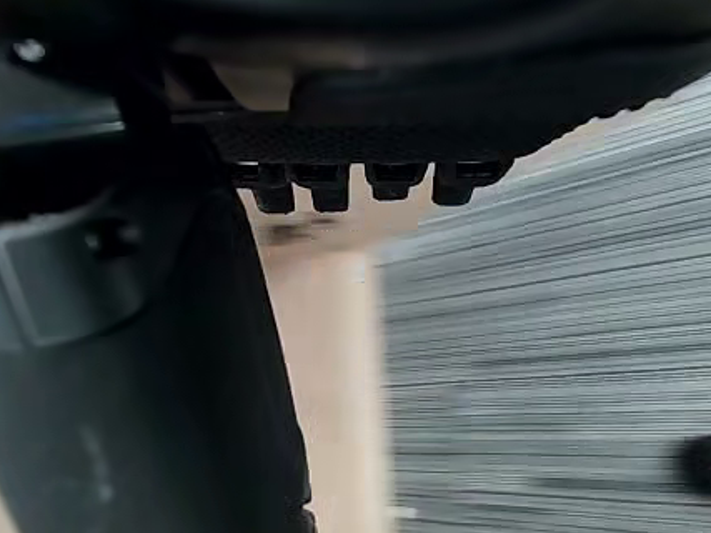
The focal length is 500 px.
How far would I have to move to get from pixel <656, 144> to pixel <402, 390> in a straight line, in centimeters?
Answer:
~43.2 cm.
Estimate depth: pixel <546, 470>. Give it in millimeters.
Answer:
~555 mm.
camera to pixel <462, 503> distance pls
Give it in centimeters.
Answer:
~60.4 cm.
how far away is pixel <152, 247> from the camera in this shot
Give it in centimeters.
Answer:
~5.7 cm.
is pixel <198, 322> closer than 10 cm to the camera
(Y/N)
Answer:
Y.
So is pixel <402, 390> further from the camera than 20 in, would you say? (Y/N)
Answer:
Y.
